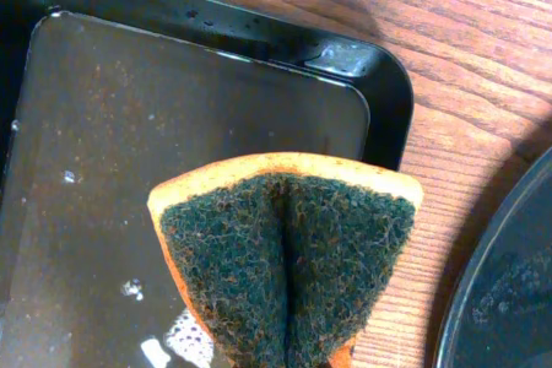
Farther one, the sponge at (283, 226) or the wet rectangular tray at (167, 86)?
the wet rectangular tray
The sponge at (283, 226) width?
~4.4 cm
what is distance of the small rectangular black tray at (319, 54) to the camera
~18.4 cm
